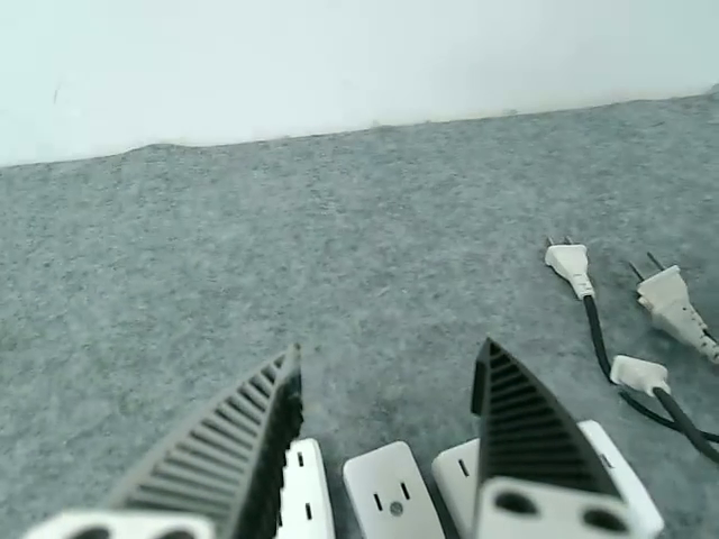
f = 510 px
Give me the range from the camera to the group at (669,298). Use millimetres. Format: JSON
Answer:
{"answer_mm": 283}
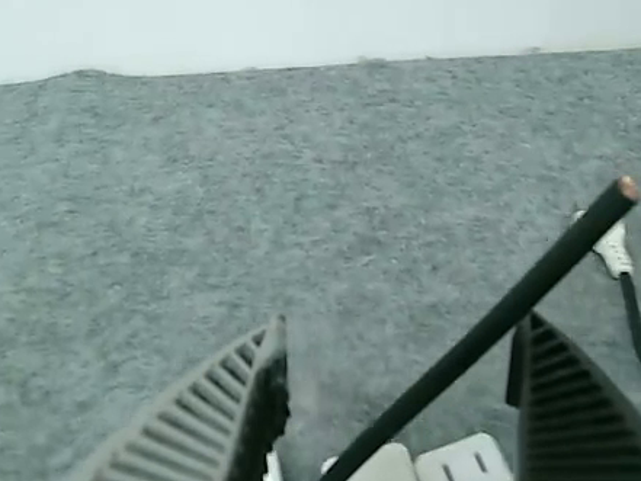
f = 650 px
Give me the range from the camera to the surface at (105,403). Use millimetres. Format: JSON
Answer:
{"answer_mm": 260}
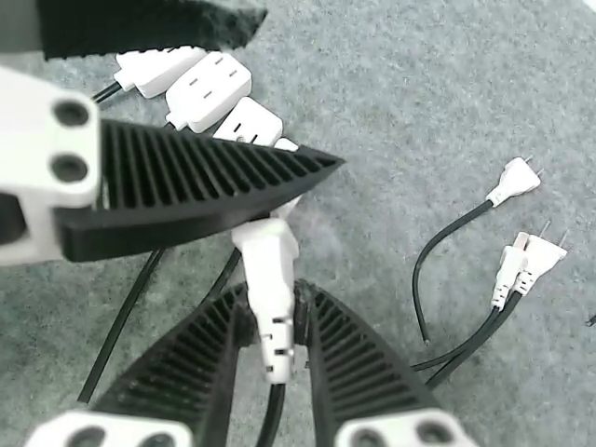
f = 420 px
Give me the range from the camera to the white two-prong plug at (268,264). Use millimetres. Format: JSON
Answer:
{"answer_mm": 118}
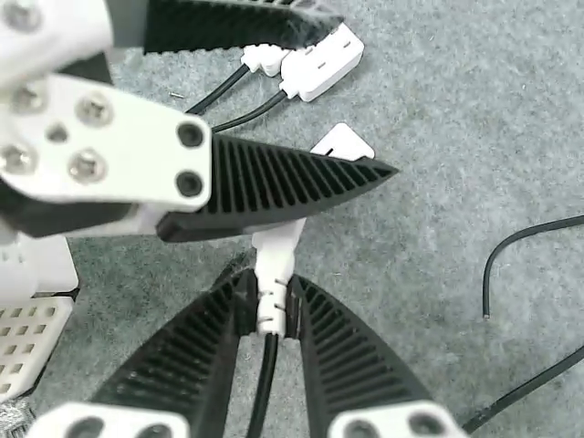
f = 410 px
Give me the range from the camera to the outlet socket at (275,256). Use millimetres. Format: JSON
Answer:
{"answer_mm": 135}
